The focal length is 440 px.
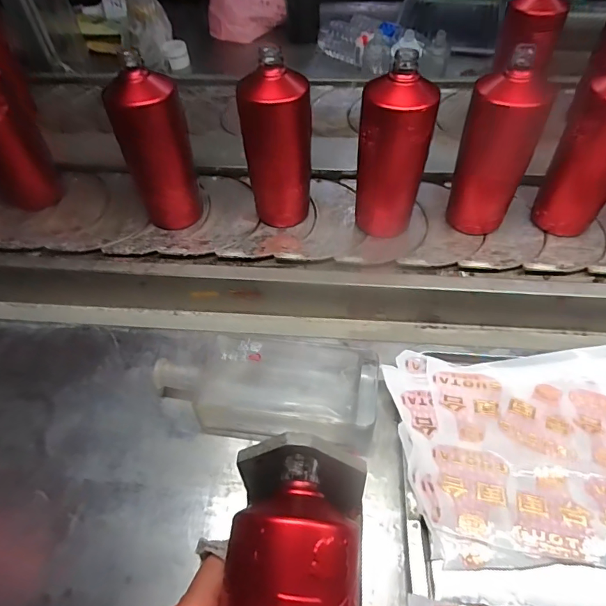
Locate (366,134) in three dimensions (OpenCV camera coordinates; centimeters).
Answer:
(7.3, -19.5, 50.6)

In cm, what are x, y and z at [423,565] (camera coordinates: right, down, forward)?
(9.6, 20.9, 34.9)

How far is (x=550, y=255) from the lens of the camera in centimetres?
55.8

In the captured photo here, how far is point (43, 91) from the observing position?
0.936 meters

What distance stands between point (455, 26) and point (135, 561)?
1.286 metres

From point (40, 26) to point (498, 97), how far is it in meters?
1.116

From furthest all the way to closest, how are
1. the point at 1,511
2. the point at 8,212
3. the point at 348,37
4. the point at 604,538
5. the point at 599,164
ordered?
1. the point at 348,37
2. the point at 8,212
3. the point at 599,164
4. the point at 1,511
5. the point at 604,538

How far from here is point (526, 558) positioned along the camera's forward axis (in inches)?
14.36

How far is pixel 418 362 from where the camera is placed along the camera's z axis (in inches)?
18.80

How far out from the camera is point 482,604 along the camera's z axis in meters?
0.342

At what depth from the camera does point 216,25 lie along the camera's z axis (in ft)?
3.730

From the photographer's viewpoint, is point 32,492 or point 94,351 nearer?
point 32,492

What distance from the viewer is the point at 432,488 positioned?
394 millimetres

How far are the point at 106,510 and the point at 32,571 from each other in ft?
0.229

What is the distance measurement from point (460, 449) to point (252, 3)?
113.9 cm

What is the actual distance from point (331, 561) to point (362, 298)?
0.347 meters

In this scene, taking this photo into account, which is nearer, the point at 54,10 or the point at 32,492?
the point at 32,492

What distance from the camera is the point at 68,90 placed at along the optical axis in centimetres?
98.5

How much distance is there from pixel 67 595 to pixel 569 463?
1.492ft

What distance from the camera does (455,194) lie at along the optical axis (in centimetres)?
57.9

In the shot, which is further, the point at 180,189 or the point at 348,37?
the point at 348,37

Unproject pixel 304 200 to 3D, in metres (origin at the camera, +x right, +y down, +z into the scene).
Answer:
(0.001, -0.142, 0.604)

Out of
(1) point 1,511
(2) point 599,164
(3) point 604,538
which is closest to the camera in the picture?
(3) point 604,538
